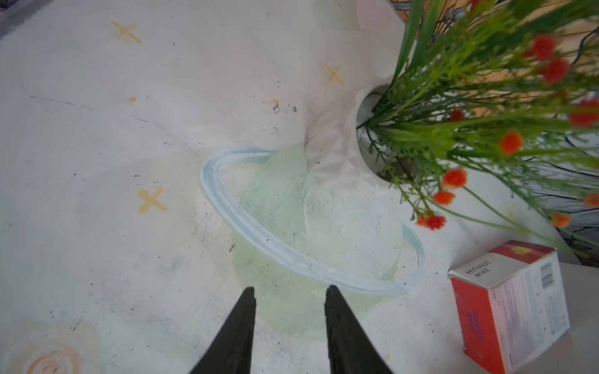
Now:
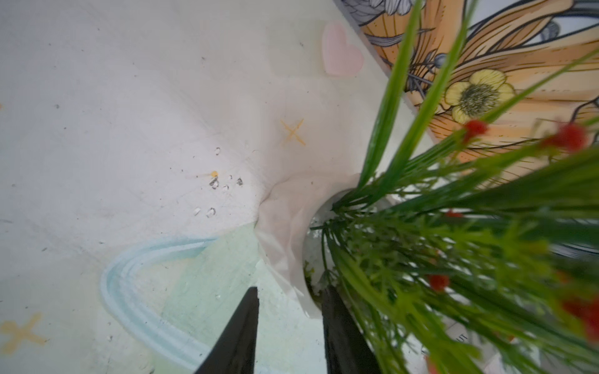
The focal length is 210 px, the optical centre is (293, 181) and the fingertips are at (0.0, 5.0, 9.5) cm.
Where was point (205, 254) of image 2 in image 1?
[270, 162]
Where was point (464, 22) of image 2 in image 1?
out of view
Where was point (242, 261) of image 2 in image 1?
[297, 171]
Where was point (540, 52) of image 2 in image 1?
out of view
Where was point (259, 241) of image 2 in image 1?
[308, 158]
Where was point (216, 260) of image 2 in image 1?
[278, 168]
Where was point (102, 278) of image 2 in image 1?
[200, 169]
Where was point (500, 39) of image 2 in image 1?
out of view
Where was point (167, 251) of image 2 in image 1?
[243, 156]
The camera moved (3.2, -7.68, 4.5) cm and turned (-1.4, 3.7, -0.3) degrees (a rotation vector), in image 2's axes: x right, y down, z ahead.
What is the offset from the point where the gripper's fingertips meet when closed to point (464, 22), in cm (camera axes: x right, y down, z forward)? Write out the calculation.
Same point in image 1: out of view, so can't triangulate
Depth: about 17.6 cm
Right of the camera: about 14.4 cm
Down from the camera: about -12.4 cm
Offset = (right, down, depth) - fingertips = (14.4, -12.4, 17.6) - (0.0, 5.0, 9.5) = (14.4, -17.4, 8.1) cm
Between the fingers? no
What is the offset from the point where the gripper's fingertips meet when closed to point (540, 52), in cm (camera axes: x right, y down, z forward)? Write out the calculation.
Same point in image 1: out of view, so can't triangulate
Depth: about 17.0 cm
Right of the camera: about 20.1 cm
Down from the camera: about -9.7 cm
Offset = (right, down, depth) - fingertips = (20.1, -9.7, 17.0) - (0.0, 5.0, 9.5) = (20.1, -14.7, 7.5) cm
Between the fingers? no
